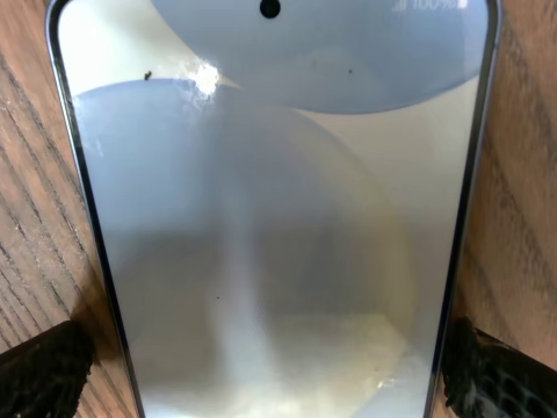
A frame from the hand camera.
**Can you estimate how far the phone @ (x=272, y=209) is from the point at (x=66, y=384) (metres)? Round it. Just the number.**
0.06

**What's the camera depth reading for the phone @ (x=272, y=209) (metres)? Round it. Just the number.**
0.08

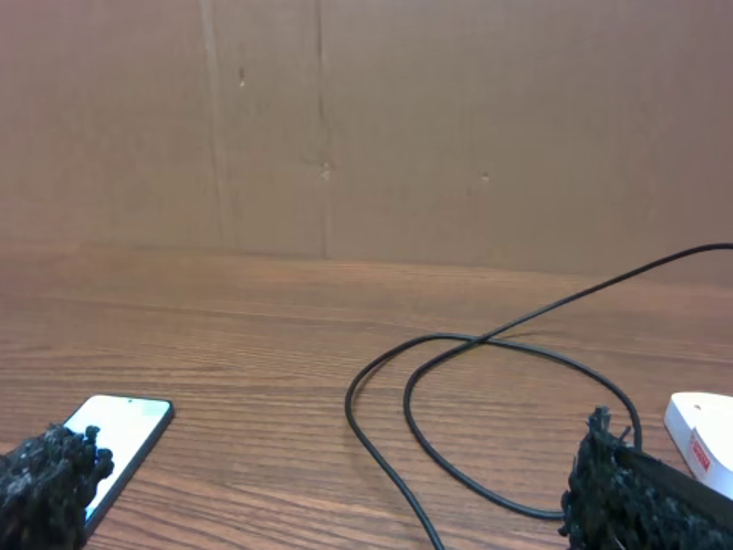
**Can you estimate how far the phone @ (x=122, y=428) is from the point at (x=327, y=515) (metres)? Round it. Just the number.**
0.17

**What's the camera depth reading for the phone @ (x=122, y=428) (metres)? Round it. Just the number.**
0.35

